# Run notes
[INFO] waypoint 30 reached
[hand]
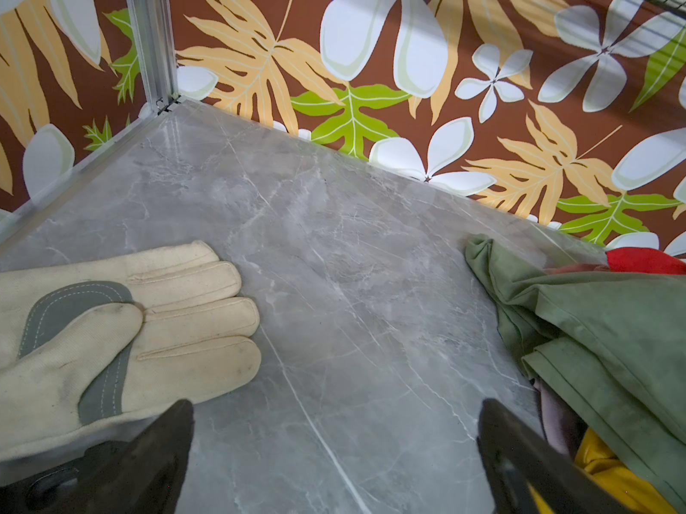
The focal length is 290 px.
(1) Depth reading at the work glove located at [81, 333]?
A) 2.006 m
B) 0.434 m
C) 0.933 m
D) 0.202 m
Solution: D
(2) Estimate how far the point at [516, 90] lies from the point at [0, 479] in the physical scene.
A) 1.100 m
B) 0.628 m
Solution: B
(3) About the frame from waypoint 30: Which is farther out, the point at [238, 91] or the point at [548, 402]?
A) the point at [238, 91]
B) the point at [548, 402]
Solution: A
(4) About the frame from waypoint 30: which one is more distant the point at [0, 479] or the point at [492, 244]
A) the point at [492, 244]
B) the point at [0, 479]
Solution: A
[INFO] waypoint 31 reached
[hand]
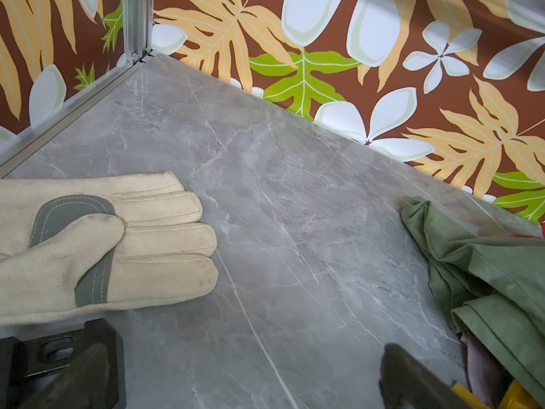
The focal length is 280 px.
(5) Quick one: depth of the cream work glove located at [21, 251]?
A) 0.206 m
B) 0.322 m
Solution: A
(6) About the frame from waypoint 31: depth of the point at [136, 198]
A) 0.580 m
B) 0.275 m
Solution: B
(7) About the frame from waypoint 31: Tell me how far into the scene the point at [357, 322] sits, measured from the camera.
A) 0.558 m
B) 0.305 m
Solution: B
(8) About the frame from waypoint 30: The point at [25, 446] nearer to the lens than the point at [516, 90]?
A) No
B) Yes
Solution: B
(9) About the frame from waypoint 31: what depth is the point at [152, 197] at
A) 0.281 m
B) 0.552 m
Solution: A
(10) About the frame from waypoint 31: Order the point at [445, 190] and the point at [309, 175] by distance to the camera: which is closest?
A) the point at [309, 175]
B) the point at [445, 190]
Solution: A
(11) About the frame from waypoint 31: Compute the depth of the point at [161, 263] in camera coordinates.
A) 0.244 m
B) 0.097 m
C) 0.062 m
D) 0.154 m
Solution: A
